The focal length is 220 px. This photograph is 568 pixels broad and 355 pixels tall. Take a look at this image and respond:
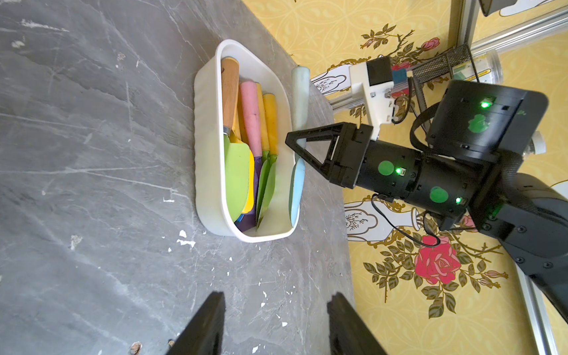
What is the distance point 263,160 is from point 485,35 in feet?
2.426

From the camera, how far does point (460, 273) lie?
63.8 centimetres

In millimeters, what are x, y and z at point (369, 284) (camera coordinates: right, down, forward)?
(277, 329, 746)

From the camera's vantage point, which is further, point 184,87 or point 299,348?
point 299,348

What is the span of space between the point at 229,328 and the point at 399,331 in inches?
24.83

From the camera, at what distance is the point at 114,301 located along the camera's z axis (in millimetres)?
185

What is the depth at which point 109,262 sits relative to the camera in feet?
0.609

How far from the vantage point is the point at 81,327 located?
16.3 cm

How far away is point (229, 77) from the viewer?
10.87 inches

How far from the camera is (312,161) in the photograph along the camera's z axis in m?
0.278

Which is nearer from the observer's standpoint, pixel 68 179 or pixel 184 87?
pixel 68 179

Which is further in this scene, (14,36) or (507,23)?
(507,23)

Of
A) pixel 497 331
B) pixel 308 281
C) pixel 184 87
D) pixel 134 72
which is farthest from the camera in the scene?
pixel 497 331

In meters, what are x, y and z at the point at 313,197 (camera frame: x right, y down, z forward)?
(0.074, 0.047, 0.569)

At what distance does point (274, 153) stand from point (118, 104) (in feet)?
0.677

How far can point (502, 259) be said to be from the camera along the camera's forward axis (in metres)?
0.601

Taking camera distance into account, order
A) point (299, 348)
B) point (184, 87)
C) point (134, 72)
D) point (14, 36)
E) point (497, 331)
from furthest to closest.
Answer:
1. point (497, 331)
2. point (299, 348)
3. point (184, 87)
4. point (134, 72)
5. point (14, 36)

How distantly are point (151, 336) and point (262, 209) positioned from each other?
0.592 feet

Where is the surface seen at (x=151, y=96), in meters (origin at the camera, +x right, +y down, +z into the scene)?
(-0.152, -0.087, 0.246)

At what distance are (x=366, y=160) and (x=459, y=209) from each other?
95mm

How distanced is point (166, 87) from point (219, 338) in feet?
0.883

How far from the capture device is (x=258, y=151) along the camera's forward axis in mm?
316

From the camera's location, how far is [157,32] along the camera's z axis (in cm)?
26.7
